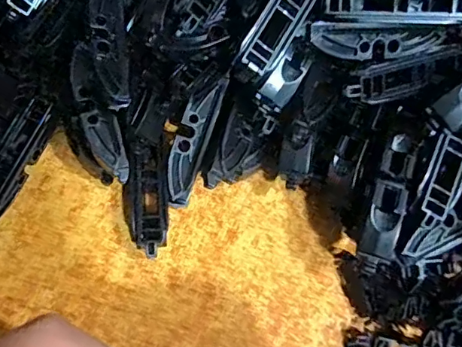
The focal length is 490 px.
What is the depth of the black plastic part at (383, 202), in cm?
23.6
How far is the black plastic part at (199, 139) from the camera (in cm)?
27.7
